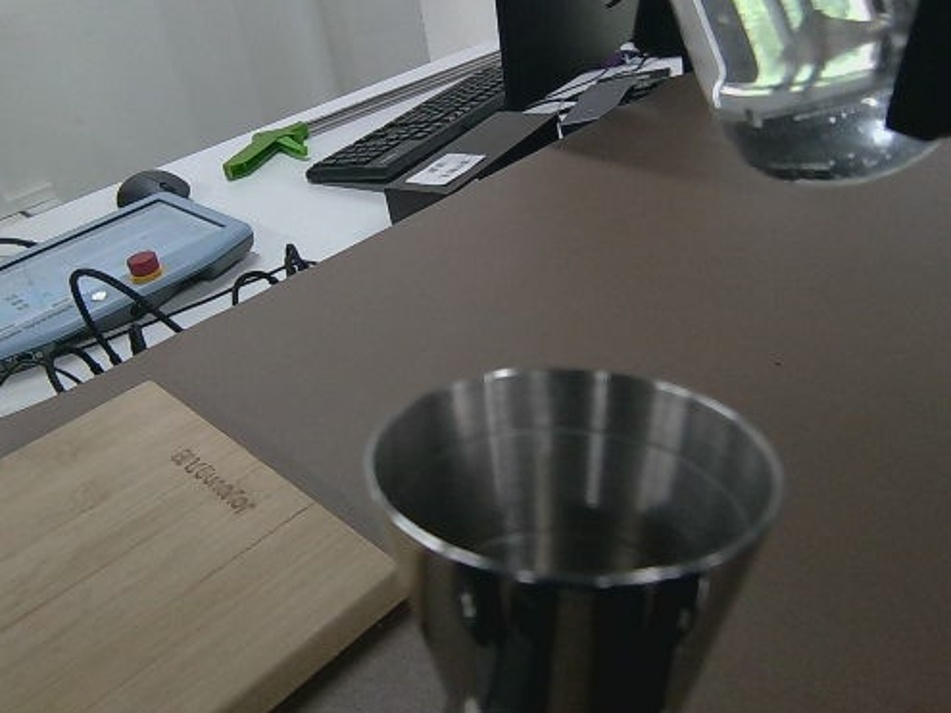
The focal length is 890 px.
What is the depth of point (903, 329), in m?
0.49
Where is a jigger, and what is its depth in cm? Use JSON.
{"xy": [581, 517], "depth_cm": 14.8}
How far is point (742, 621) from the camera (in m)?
0.34
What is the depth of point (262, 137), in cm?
127.7
